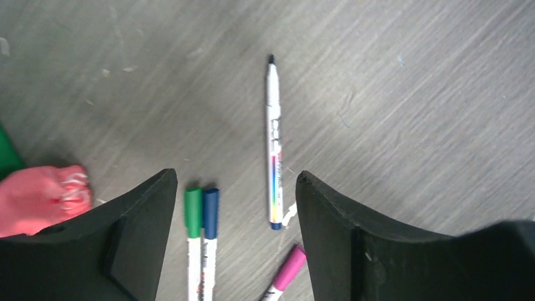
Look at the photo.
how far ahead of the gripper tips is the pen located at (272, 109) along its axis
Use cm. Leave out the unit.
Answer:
7.6
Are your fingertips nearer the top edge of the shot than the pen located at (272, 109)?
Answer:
no
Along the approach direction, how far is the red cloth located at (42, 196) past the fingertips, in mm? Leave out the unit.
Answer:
11
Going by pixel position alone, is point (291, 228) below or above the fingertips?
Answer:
below
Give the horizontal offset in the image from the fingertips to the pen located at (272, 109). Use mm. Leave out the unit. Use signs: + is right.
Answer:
27
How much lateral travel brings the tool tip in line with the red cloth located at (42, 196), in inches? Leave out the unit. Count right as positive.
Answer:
-4.8
